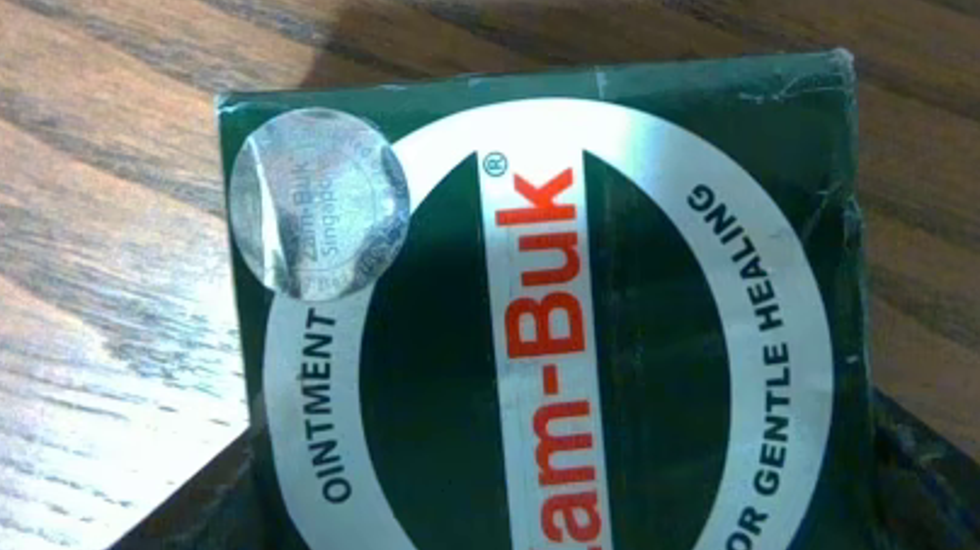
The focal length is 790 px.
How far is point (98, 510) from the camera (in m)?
0.102
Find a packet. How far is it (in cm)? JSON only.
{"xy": [544, 250], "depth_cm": 7.3}
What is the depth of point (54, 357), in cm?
10.1
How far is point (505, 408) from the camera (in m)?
0.073
